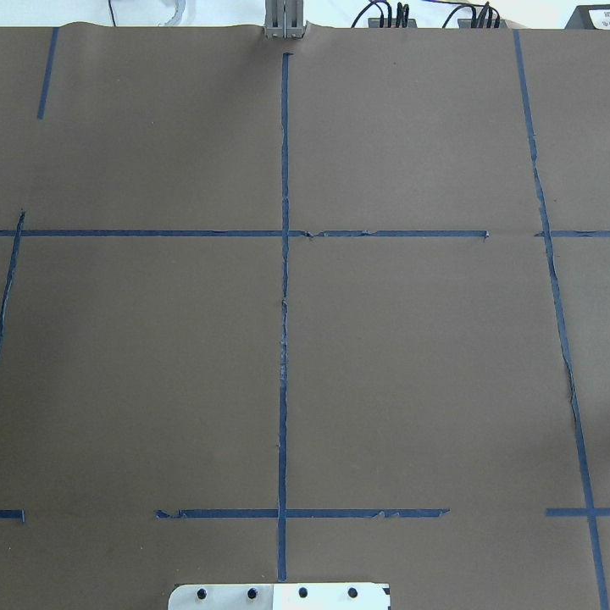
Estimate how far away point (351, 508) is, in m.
0.760
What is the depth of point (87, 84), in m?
0.988
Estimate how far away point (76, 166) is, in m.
0.936
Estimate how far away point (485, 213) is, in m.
0.912
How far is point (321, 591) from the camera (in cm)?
71.0
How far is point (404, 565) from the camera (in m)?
0.736
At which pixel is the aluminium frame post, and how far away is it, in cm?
(283, 19), 99.0 cm
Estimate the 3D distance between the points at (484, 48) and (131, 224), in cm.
67.9
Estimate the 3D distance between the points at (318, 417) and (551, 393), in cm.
32.7
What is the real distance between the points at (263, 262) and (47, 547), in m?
0.477
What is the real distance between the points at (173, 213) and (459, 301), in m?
0.453
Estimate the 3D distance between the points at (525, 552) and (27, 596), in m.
0.619
